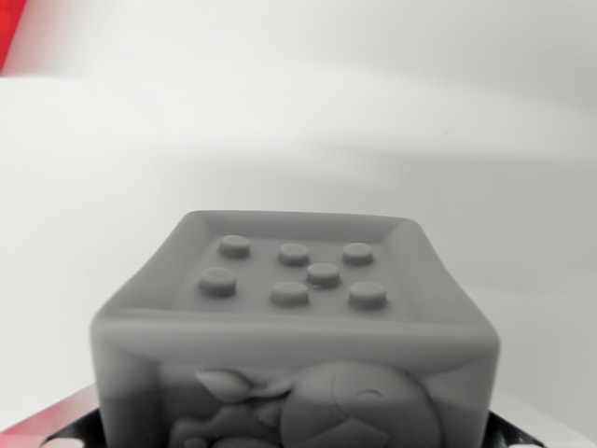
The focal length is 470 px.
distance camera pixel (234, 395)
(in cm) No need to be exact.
8 centimeters
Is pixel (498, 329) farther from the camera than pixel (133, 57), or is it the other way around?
Pixel (498, 329)
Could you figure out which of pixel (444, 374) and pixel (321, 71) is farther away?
Pixel (321, 71)
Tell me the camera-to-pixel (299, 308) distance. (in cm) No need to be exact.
8 centimeters
